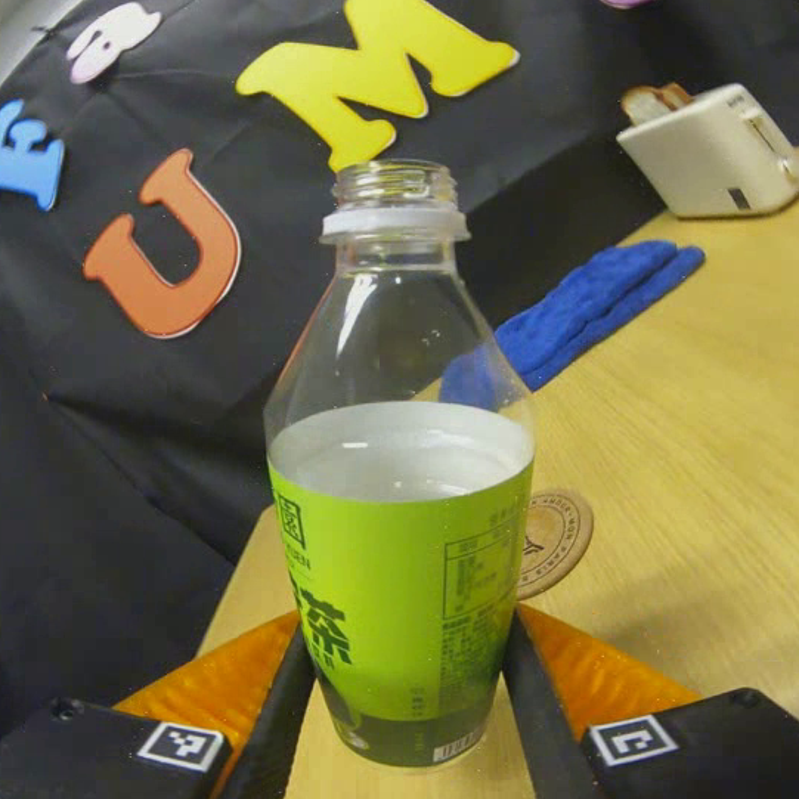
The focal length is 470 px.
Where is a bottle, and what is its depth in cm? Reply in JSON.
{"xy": [399, 418], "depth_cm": 8.5}
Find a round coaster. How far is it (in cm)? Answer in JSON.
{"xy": [557, 507], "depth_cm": 29.0}
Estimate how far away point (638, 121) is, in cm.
40.9
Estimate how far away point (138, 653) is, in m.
0.643
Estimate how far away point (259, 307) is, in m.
0.645
